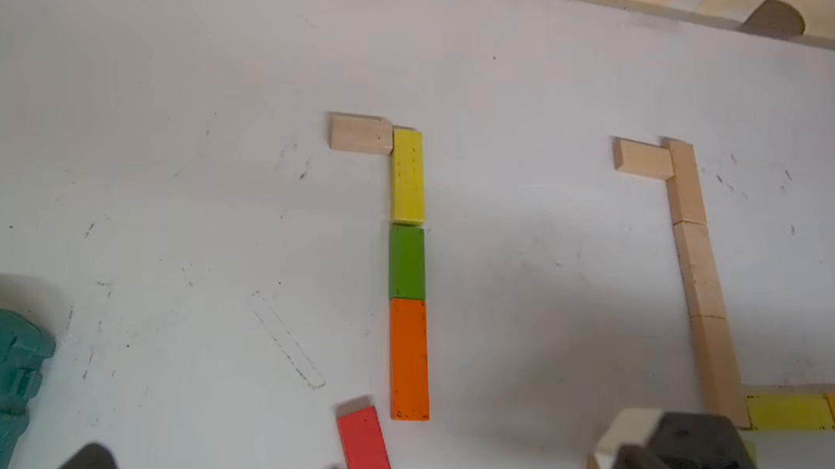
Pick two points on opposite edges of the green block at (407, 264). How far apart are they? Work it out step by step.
True span ≈ 6.0 cm
Edge pixels: (407, 225), (408, 298)
Span in the image = sqrt((408 - 407)^2 + (298 - 225)^2) = 73 px
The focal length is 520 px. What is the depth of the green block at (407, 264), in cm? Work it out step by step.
Distance = focal length * true span / span in the image = 520 * 6.0 / 73 = 42.7 cm
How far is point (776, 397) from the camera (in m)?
0.469
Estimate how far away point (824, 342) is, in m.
0.518
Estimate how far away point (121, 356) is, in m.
0.395
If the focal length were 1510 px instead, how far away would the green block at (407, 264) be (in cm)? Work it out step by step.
Distance = focal length * true span / span in the image = 1510 * 6.0 / 73 = 124.1 cm
